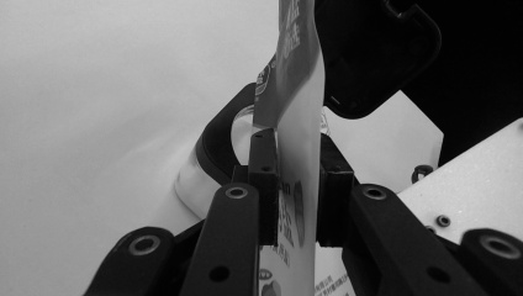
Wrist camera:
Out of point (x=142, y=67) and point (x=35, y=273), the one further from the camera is point (x=142, y=67).
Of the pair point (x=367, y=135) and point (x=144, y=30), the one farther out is point (x=367, y=135).
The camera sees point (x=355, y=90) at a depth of 17 cm.
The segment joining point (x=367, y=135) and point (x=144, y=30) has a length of 28 cm.
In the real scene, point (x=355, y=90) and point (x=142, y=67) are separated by 18 cm, point to point.
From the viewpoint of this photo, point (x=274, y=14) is 36 cm away.
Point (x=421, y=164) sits 37 cm from the camera.
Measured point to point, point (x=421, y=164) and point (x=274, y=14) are 29 cm apart.
